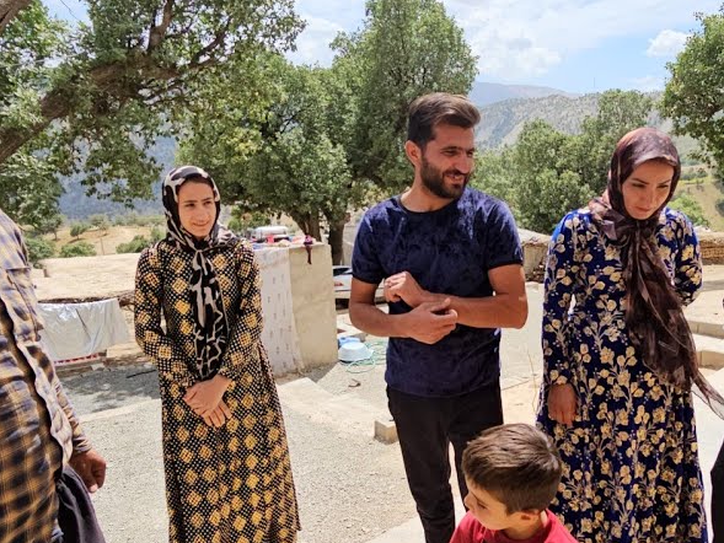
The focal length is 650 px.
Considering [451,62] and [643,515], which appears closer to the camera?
[643,515]

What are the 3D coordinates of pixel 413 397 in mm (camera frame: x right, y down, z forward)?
(221, 501, 2542)

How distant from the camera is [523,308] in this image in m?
2.47

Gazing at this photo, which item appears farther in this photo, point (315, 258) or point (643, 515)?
point (315, 258)

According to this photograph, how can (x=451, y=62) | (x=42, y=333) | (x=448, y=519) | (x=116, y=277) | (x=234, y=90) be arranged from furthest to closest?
1. (x=451, y=62)
2. (x=116, y=277)
3. (x=234, y=90)
4. (x=448, y=519)
5. (x=42, y=333)

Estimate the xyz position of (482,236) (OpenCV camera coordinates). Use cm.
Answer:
(49, -14, 249)

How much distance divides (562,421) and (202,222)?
197 cm

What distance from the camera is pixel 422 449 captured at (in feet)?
8.46

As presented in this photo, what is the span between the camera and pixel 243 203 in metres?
18.7

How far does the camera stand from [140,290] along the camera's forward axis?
332 centimetres

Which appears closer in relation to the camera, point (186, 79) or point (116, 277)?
point (186, 79)

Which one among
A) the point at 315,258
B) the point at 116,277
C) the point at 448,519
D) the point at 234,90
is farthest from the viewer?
the point at 116,277

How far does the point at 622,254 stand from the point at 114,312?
10229 mm

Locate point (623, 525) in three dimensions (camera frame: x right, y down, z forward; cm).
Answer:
(94, 90, 217)

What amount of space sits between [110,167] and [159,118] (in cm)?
111

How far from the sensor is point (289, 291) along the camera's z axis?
30.2ft

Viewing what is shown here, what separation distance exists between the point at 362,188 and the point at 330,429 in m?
12.7

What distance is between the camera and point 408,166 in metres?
18.7

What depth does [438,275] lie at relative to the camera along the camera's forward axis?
8.13 feet

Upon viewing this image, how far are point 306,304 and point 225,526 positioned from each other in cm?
609

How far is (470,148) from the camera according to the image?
2400 millimetres

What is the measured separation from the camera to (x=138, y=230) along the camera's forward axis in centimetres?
5734

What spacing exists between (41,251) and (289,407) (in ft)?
102
